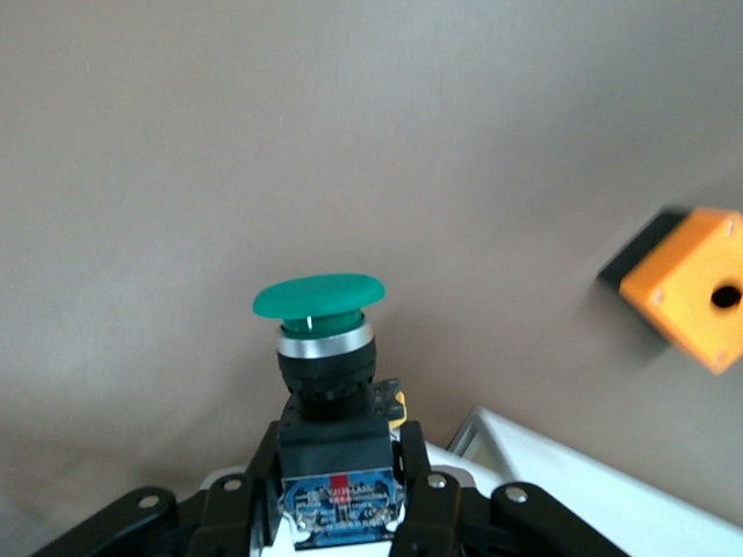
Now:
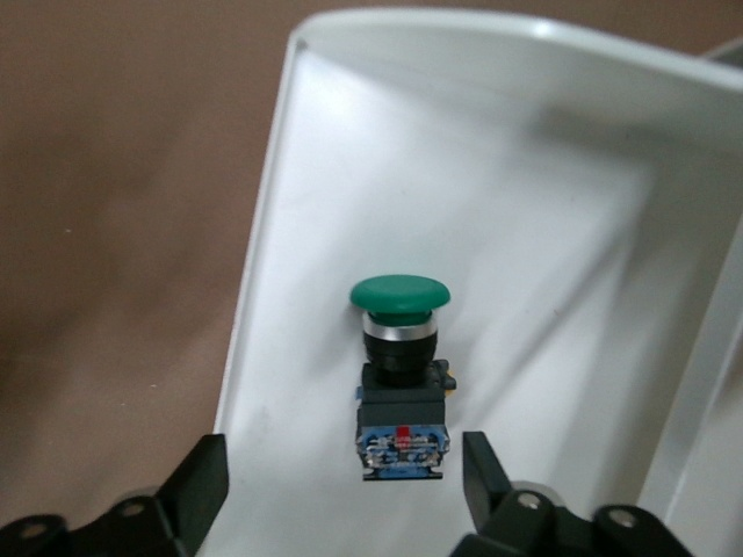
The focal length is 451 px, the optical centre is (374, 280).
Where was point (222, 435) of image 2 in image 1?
on the gripper
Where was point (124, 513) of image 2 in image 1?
on the gripper
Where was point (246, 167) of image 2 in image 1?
[249, 386]
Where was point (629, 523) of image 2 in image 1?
on the gripper
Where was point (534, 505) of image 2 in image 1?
on the gripper
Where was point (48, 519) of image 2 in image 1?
on the gripper
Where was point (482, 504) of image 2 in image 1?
on the gripper
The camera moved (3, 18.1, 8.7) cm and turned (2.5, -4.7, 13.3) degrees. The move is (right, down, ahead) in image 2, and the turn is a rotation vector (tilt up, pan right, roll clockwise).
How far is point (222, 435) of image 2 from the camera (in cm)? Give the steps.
In image 1: it moves with the camera, so can't triangulate
Depth ≈ 14.9 cm
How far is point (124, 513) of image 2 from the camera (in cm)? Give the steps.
In image 1: it moves with the camera, so can't triangulate
Depth ≈ 10.4 cm
